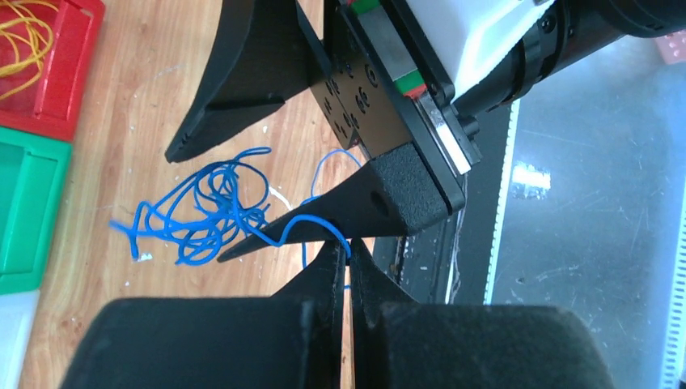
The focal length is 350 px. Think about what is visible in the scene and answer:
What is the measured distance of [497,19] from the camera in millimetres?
70

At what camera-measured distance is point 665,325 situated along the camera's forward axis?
53.6 centimetres

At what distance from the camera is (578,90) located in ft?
1.559

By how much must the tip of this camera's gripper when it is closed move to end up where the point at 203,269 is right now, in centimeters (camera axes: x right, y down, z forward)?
(-14.2, 5.1, 19.1)

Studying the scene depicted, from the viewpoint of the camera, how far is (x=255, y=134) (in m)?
0.352

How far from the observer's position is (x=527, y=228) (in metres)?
0.451

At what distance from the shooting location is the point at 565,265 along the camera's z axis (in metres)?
0.472

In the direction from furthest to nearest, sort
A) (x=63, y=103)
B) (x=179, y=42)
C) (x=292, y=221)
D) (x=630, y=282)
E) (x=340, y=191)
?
(x=630, y=282)
(x=179, y=42)
(x=63, y=103)
(x=292, y=221)
(x=340, y=191)

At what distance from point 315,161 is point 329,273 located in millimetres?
282

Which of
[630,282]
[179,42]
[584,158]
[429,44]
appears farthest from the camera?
[630,282]

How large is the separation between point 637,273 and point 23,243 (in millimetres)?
727

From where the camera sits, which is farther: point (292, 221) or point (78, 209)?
point (78, 209)

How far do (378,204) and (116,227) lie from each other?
1.033ft

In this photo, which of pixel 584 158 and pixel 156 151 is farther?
pixel 584 158

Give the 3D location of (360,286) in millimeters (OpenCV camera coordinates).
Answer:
(3, 23, 90)

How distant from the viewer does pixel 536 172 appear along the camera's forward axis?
45.5 centimetres

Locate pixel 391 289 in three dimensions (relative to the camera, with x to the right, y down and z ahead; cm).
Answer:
(1.1, 2.3, 8.8)

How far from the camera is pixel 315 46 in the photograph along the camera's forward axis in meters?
0.135

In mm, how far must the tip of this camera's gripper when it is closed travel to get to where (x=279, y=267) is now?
231

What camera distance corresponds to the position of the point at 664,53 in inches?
20.64

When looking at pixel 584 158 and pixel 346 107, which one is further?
pixel 584 158

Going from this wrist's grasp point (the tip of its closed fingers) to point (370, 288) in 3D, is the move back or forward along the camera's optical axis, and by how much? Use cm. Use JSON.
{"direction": "back", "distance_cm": 6.2}

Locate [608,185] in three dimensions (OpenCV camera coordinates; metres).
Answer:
(0.372, -0.019, 0.494)

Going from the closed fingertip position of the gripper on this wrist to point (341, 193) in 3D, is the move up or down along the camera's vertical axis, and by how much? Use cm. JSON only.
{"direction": "up", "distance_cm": 2.0}

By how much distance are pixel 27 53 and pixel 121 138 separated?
9.0cm

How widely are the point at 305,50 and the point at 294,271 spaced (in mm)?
264
